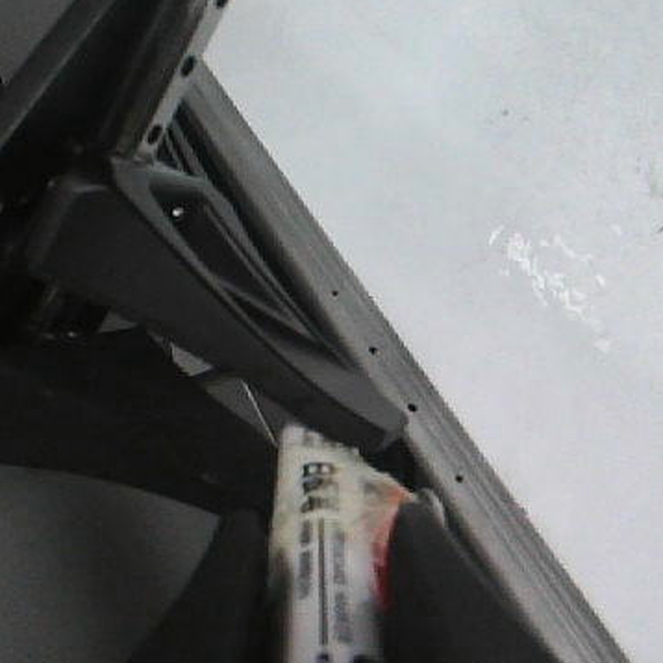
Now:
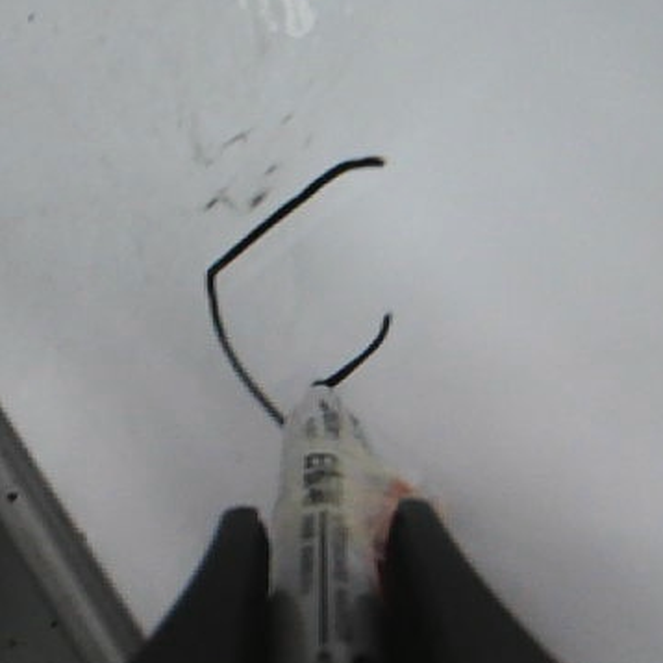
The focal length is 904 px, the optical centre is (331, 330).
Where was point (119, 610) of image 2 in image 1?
[559, 574]
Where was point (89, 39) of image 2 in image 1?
[556, 121]
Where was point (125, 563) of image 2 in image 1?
[566, 533]
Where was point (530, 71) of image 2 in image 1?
out of view
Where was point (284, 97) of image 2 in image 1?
out of view
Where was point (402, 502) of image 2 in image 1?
on the gripper
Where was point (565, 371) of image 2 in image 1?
out of view
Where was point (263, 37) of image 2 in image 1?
out of view
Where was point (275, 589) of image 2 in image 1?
on the gripper
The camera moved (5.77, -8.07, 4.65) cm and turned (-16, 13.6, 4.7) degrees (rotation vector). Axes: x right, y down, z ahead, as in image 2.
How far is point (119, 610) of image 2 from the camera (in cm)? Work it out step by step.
Same point in image 1: (559, 574)
Lens distortion: small
Corrected for the turn = (559, 574) rotated by (16, -13.6, -4.7) degrees = (343, 302)
Shift in y = 302 - 610 = -308 px
Pixels from centre = 302 - 330 = -28 px
Depth = (focal length × move down - pixels from centre × move ahead) / shift = (904 × (-8.07) - (-28) × 4.65) / (-308) = (-7295.28 - (-130.2)) / (-308) = -7165.08 / (-308) = 23.3 cm
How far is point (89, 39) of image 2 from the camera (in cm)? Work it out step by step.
Same point in image 1: (556, 121)
Lens distortion: small
Corrected for the turn = (556, 121) rotated by (16, -13.6, -4.7) degrees = (318, -172)
Shift in x = 318 - 89 = 229 px
Pixels from centre = 318 - 331 = -13 px
Depth = (focal length × move right - pixels from centre × move ahead) / shift = (904 × 5.77 - (-13) × 4.65) / 229 = (5216.08 - (-60.45)) / 229 = 5276.53 / 229 = 23.0 cm
